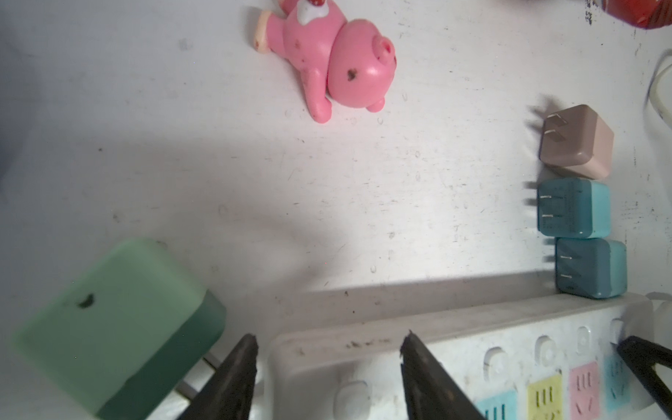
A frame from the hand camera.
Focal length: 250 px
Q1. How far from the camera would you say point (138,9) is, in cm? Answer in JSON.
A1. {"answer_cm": 9.8}

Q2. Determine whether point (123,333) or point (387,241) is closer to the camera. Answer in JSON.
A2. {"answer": "point (123,333)"}

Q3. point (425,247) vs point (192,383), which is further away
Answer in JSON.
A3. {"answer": "point (425,247)"}

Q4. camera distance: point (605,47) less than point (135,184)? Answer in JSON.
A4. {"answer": false}

